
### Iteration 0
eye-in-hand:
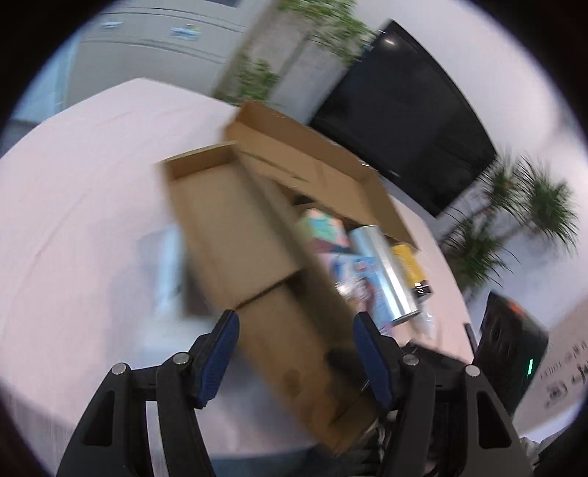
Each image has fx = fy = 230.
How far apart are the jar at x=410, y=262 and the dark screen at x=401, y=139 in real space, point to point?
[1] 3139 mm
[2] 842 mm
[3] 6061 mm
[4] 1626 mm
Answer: 2
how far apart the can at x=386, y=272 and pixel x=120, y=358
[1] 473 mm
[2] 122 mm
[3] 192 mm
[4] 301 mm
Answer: 4
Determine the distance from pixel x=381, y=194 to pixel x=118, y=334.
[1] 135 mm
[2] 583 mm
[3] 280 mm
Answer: 2
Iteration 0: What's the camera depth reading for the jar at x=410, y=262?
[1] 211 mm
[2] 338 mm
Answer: 2

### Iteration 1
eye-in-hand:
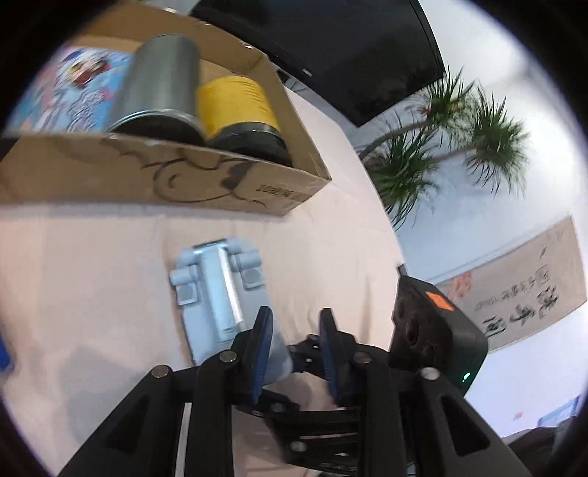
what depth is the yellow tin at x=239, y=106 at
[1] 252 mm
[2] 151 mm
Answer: 2
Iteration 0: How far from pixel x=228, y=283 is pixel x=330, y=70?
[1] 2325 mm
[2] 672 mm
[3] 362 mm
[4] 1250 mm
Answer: 4
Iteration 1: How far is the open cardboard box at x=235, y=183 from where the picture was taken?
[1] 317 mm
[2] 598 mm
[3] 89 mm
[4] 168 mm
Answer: 4
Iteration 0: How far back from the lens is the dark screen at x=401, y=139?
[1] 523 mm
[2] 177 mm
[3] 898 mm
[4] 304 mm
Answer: 3
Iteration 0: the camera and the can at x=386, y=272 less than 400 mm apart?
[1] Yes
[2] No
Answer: 1
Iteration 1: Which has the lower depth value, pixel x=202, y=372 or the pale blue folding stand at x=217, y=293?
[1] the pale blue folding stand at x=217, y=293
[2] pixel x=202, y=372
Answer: 2
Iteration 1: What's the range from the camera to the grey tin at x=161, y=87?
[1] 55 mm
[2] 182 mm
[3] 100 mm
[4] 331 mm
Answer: 3
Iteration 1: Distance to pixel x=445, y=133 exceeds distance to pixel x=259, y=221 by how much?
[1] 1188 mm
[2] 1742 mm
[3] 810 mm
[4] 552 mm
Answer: 3
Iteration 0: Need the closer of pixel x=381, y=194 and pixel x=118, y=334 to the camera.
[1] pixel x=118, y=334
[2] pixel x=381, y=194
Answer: 1
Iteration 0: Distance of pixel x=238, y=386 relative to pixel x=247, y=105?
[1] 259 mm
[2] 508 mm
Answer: 2
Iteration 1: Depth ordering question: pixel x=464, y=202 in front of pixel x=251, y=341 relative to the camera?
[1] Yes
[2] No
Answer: 2
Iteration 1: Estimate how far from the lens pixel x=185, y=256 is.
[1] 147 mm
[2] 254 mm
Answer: 1
